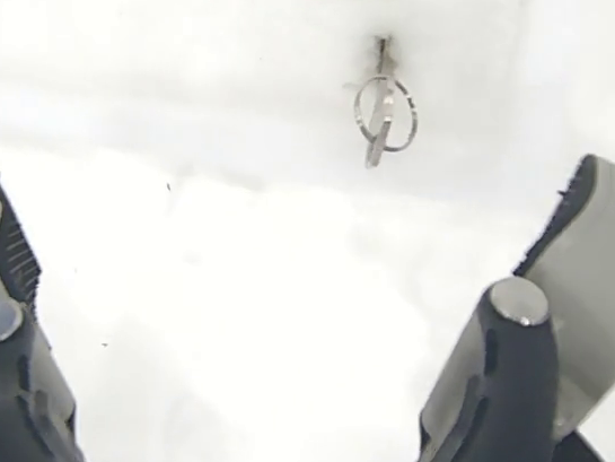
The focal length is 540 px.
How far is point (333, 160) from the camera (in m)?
0.204
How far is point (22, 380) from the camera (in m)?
0.076
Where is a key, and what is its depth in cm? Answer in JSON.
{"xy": [383, 113], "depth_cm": 15.2}
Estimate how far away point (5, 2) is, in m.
0.177
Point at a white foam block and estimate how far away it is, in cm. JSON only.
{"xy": [203, 60], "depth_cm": 16.6}
